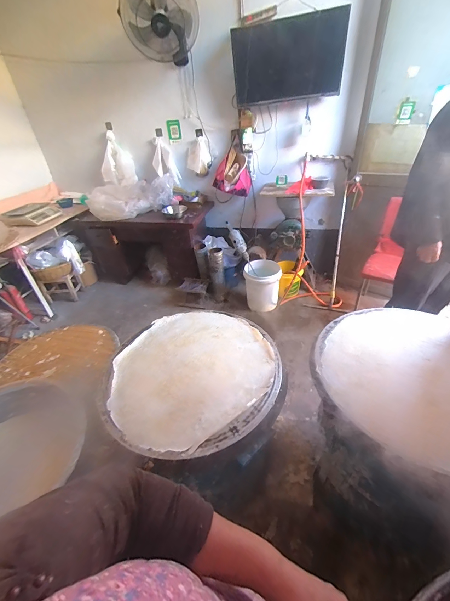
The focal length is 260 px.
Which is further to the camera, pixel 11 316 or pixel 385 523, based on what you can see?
pixel 11 316

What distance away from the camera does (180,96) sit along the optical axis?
221.5 centimetres

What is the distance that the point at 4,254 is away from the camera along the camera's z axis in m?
2.145

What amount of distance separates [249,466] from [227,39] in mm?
2738

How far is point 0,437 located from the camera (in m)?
1.000

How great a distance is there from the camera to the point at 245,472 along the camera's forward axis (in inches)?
47.62

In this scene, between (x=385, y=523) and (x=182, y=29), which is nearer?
(x=385, y=523)

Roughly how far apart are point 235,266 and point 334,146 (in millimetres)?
1289

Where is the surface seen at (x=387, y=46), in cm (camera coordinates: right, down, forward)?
(101.7, -158.9, 165.9)

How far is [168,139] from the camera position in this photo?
2467mm

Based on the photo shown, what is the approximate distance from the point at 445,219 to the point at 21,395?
2.019 metres

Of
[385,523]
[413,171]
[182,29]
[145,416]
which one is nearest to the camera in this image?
[145,416]

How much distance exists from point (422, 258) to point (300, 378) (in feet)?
3.126

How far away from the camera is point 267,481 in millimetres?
1149

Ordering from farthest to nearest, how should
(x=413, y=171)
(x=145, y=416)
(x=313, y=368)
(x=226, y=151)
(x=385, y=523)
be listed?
1. (x=226, y=151)
2. (x=413, y=171)
3. (x=385, y=523)
4. (x=313, y=368)
5. (x=145, y=416)

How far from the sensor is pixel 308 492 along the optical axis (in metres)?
1.112

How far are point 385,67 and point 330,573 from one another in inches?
108.00

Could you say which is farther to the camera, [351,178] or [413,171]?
[351,178]

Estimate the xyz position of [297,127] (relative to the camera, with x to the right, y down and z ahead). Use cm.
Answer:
(58.7, -139.9, 214.6)

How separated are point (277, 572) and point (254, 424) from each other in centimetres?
48.6

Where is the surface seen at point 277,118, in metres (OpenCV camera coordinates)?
(0.419, -1.460, 2.126)

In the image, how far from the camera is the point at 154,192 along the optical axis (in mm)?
2409

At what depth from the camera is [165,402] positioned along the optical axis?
0.835 meters
